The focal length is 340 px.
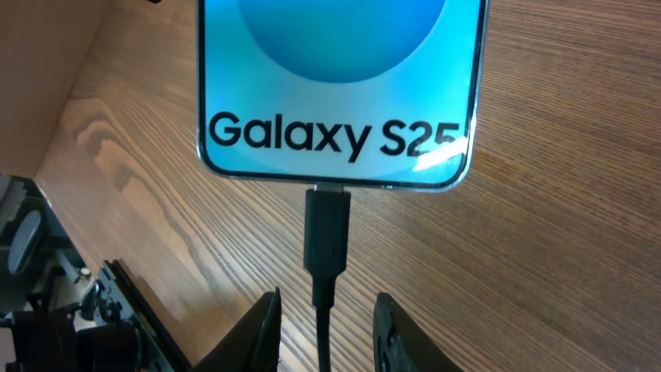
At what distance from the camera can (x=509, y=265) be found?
0.252 metres

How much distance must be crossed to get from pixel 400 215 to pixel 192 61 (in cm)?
39.3

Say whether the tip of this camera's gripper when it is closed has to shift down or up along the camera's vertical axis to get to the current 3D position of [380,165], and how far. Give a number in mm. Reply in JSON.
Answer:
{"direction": "up", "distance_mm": 40}

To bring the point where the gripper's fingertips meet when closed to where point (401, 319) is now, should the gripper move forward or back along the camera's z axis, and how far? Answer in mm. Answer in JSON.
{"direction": "back", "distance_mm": 20}

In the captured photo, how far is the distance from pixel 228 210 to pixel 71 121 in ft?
1.640

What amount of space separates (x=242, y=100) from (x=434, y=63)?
1.87 inches

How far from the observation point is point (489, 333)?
25.1cm

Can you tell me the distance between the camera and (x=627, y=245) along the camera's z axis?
0.722 ft

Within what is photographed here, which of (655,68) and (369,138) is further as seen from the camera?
(655,68)

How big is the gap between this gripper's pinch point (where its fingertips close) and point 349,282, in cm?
22.7

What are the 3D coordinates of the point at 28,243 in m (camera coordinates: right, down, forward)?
(-1.017, 0.198, 1.129)

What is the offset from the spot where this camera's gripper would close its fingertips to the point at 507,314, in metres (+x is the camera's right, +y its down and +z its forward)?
(0.134, 0.061, 0.152)

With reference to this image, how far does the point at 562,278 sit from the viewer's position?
234 millimetres

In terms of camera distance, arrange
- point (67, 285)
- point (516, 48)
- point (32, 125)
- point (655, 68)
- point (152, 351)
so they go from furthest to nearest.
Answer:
point (67, 285)
point (32, 125)
point (152, 351)
point (516, 48)
point (655, 68)

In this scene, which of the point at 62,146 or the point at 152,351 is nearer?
the point at 152,351

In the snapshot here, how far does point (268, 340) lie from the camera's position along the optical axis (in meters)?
0.077

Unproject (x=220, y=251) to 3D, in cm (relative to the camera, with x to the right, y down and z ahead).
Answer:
(-12.9, 8.0, 40.5)

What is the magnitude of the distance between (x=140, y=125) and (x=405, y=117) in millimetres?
565

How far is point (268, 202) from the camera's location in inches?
14.94

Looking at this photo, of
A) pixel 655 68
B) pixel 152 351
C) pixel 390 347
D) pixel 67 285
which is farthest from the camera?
pixel 67 285

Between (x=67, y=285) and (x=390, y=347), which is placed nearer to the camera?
(x=390, y=347)

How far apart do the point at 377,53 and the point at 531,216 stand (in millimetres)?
228

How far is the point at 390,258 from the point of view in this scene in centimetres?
29.8

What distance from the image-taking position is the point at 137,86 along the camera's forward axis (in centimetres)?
56.6

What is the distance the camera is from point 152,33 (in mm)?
572

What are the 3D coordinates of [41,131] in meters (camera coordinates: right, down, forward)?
(-0.592, -0.111, 0.688)

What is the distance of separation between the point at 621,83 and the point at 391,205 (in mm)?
189
